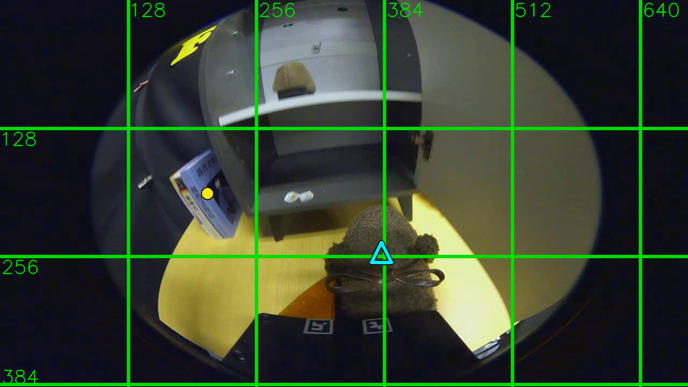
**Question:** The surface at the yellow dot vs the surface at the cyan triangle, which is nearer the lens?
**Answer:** surface at the cyan triangle

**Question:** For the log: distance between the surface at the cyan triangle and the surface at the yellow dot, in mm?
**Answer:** 403

